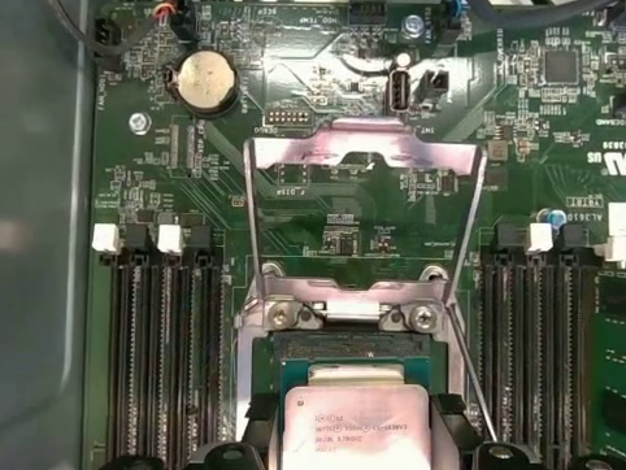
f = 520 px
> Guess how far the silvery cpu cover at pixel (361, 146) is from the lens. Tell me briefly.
Roughly 12.7 cm from the viewpoint.
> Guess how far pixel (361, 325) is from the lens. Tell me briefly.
Roughly 16.8 cm from the viewpoint.
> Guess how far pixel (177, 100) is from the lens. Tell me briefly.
Roughly 17.8 cm from the viewpoint.
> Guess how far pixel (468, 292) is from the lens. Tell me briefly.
Roughly 17.3 cm from the viewpoint.
